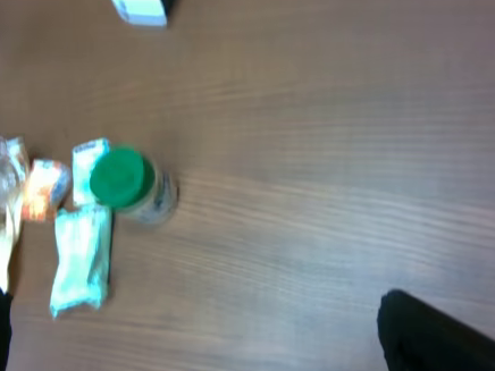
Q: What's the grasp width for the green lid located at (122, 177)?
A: 62 millimetres
